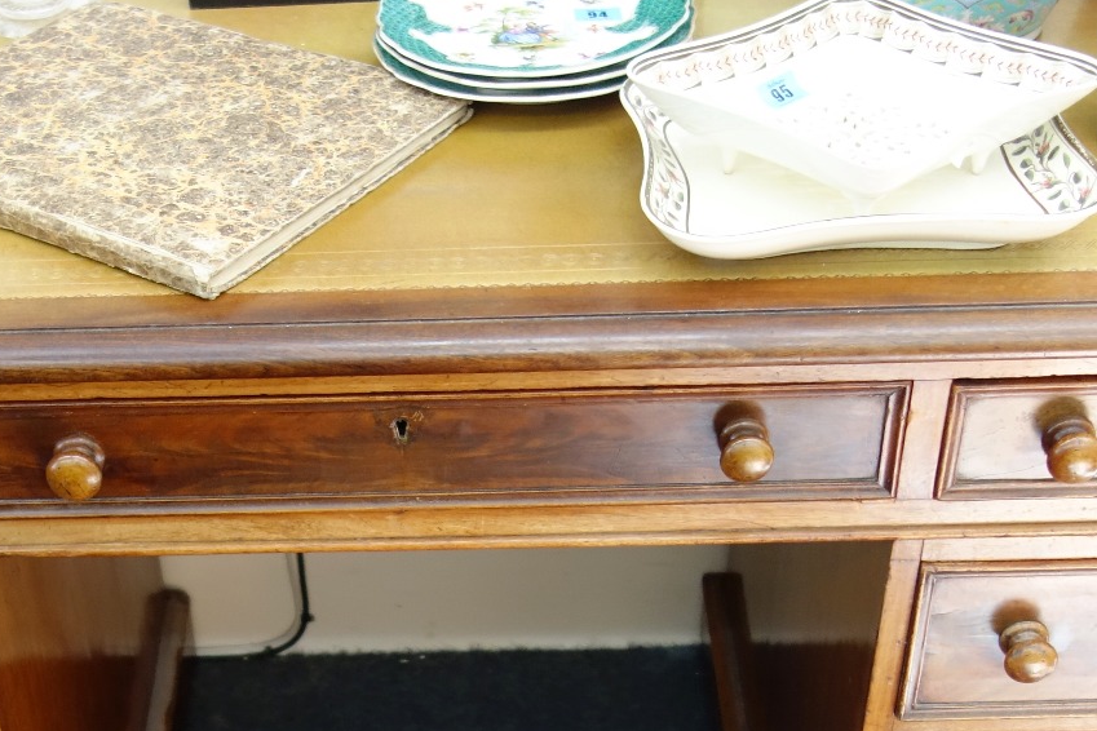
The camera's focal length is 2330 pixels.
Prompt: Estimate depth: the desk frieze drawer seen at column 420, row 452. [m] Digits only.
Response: 1.37

